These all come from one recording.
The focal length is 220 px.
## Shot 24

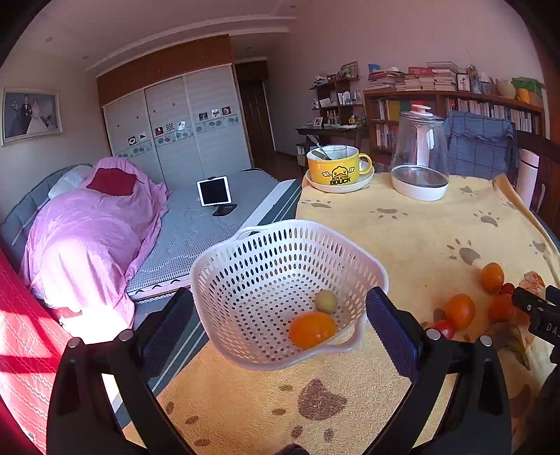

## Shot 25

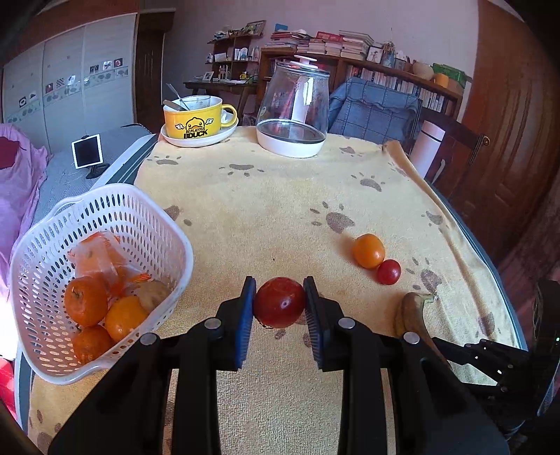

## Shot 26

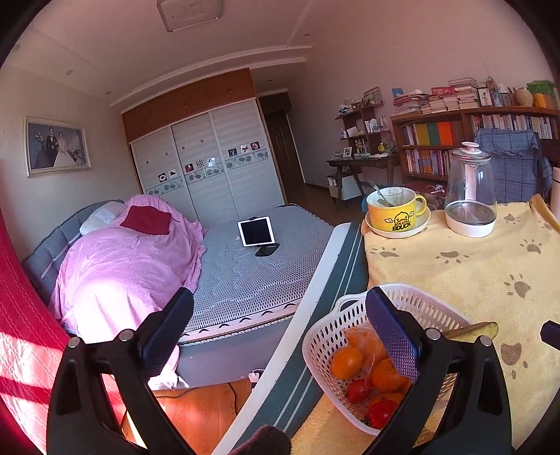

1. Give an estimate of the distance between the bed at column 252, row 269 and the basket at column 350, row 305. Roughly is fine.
101 cm.
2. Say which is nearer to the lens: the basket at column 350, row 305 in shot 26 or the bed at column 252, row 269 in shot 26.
The basket.
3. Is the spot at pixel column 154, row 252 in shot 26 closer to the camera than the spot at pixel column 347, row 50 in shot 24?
Yes.
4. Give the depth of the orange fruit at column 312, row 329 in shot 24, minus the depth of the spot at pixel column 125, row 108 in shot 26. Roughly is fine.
-253 cm.
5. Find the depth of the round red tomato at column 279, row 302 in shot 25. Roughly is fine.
10 cm.
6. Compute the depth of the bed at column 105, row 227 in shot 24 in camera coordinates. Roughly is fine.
84 cm.
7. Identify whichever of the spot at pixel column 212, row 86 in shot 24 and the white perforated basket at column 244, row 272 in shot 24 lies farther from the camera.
The spot at pixel column 212, row 86 in shot 24.
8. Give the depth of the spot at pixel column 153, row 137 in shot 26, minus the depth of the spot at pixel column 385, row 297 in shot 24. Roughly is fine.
291 cm.
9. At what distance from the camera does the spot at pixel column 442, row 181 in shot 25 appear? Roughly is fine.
92 cm.
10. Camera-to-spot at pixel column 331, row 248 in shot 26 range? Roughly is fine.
54 cm.
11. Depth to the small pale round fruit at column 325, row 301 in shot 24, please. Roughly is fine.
22 cm.
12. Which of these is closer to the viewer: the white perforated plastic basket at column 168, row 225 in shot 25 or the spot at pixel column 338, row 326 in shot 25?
The spot at pixel column 338, row 326 in shot 25.
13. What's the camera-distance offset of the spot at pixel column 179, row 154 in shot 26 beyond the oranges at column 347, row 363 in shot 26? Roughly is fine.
299 cm.
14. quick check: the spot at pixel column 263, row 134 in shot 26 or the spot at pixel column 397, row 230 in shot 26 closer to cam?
The spot at pixel column 397, row 230 in shot 26.
